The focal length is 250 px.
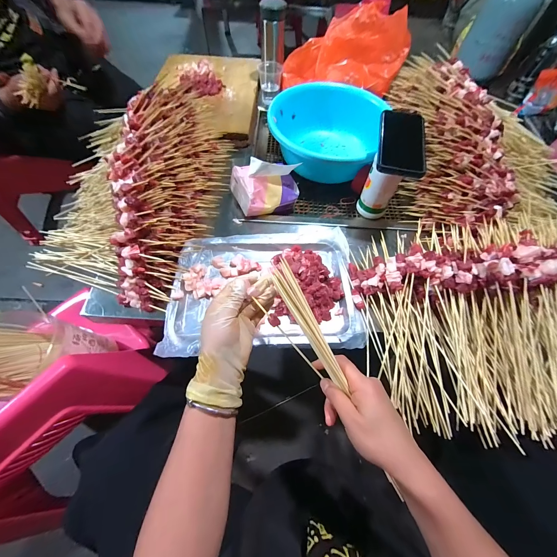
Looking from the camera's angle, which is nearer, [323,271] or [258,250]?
[323,271]

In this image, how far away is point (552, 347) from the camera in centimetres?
38.2

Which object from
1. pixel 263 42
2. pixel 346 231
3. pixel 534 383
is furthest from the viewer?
pixel 263 42

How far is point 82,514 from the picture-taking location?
27.0cm

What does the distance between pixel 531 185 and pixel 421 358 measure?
1.592 ft

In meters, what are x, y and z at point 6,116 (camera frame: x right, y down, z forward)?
(-0.773, -0.462, 0.720)

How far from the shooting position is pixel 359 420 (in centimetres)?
25.5

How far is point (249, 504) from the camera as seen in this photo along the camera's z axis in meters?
0.350

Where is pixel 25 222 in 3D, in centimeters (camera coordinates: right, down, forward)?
(-103.9, -22.9, 103.9)

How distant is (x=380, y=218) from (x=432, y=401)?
1.202 ft

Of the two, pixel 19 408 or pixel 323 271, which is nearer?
pixel 19 408

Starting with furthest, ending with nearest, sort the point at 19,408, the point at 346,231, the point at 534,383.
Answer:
the point at 346,231 > the point at 534,383 > the point at 19,408

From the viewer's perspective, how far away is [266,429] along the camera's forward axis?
0.832 m

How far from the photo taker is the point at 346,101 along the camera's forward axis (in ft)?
2.035

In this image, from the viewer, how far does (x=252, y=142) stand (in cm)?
64.6

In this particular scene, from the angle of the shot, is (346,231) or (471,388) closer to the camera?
(471,388)

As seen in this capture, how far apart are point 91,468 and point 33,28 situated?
1125mm

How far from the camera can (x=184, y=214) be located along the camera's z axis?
0.503 m

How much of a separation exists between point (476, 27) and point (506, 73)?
1.230 feet

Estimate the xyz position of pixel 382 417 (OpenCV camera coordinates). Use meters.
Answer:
(0.105, 0.140, 0.254)

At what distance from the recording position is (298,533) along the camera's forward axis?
39.7 centimetres

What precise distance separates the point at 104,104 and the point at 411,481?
3.944ft

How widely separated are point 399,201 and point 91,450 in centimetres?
68.2
